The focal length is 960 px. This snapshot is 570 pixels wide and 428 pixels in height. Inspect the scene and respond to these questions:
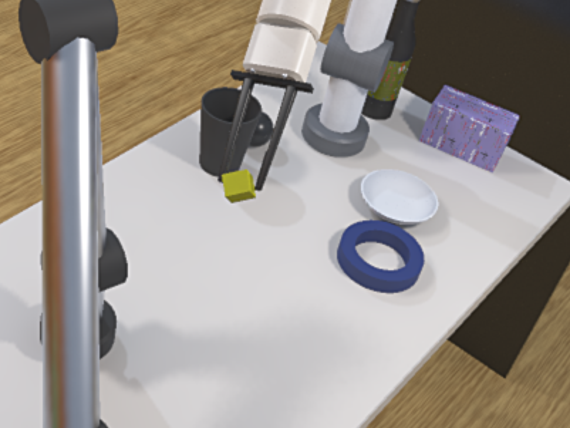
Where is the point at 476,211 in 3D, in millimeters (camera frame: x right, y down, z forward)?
(285, -5, 1461)

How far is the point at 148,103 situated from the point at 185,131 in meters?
1.257

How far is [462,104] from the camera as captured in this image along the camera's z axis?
152.7 cm

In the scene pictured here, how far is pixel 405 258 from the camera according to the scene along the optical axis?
1.340 metres

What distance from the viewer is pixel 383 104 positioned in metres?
1.565

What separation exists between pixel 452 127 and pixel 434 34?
43.1cm

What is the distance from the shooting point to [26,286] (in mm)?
1170

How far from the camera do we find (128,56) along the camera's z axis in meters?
2.835

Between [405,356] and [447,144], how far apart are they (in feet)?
1.470

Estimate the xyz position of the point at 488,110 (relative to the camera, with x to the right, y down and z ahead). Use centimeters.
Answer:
(31.7, -16.3, 152.9)

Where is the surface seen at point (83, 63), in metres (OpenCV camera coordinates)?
(-0.189, -0.141, 0.886)

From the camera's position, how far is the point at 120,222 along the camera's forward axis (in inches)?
50.67

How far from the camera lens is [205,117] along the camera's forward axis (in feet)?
4.372

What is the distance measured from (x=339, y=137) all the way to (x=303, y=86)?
52.1 centimetres

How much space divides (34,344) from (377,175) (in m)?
0.582

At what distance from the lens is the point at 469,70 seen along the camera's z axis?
1.886m

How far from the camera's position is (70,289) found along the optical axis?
85.9 centimetres
